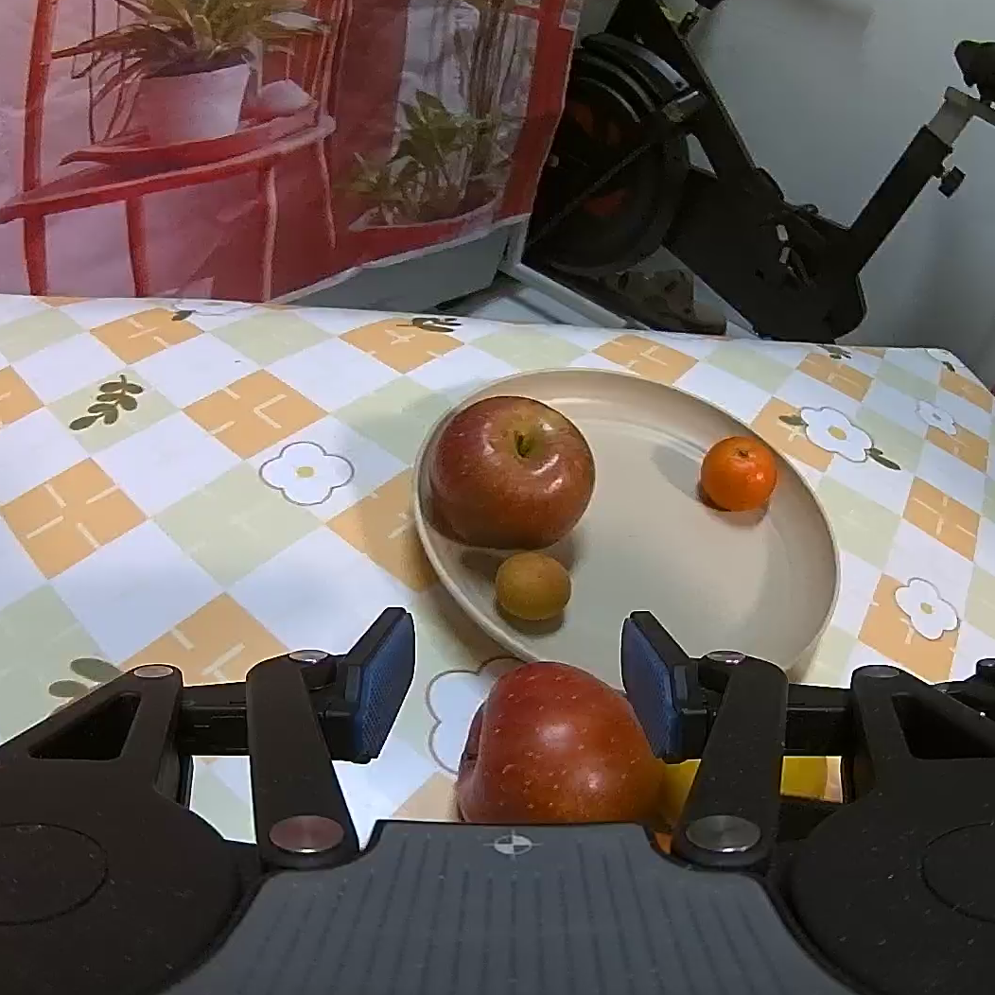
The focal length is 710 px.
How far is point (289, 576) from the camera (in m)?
0.28
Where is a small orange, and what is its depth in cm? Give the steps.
Location: (738, 473)
Opposite edges: (738, 436), (738, 511)
Size in the image = 511 − 436 = 75 px
Actual size ≈ 3.7 cm
Depth = focal length × actual size ÷ size in the image = 710 × 3.7 ÷ 75 = 35.0 cm
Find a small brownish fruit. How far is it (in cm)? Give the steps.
Location: (534, 586)
Opposite edges: (495, 586), (570, 586)
Size in the image = 570 − 495 = 75 px
Actual size ≈ 2.9 cm
Depth = focal length × actual size ÷ size in the image = 710 × 2.9 ÷ 75 = 27.5 cm
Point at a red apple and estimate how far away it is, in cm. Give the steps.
Location: (513, 473)
Opposite edges: (421, 457), (593, 491)
Size in the image = √((593 − 421)² + (491 − 457)²) = 175 px
Actual size ≈ 7.0 cm
Depth = focal length × actual size ÷ size in the image = 710 × 7.0 ÷ 175 = 28.4 cm
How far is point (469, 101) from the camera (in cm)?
101.3
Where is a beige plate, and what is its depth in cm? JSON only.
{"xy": [719, 567], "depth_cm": 31.8}
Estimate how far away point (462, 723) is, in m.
0.24
